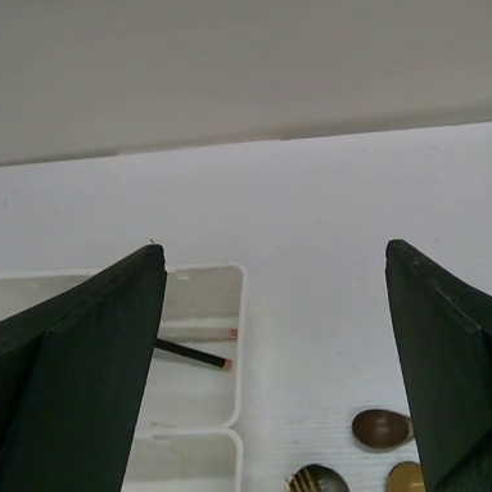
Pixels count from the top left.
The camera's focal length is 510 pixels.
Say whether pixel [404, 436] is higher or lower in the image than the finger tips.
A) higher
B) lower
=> B
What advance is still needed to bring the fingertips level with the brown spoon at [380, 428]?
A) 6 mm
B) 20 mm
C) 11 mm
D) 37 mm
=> D
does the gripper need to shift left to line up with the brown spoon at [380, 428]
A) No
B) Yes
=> A
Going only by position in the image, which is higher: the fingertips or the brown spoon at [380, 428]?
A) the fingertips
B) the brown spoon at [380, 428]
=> A
